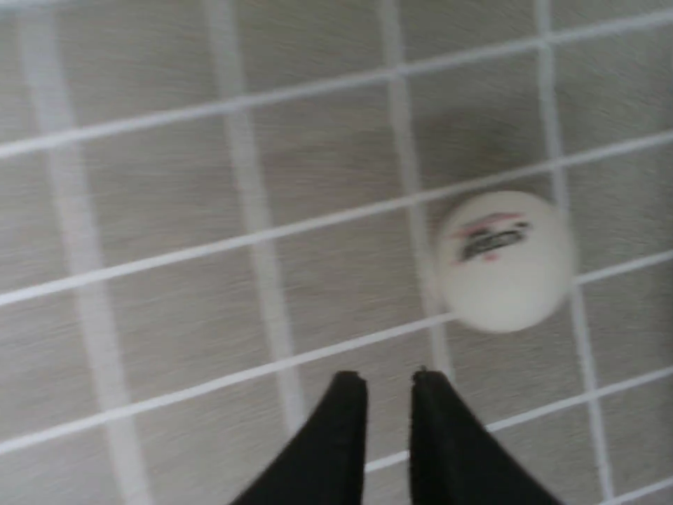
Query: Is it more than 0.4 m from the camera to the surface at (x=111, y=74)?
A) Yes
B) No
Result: B)
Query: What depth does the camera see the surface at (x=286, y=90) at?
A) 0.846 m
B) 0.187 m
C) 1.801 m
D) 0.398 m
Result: B)
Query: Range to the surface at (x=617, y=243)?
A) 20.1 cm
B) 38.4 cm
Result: A)
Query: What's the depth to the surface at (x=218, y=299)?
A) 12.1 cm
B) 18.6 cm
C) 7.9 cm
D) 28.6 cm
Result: B)
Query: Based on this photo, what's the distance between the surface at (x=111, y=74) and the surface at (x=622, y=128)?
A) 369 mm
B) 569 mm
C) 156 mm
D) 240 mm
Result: C)
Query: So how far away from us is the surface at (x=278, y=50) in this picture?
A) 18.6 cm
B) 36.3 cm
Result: A)
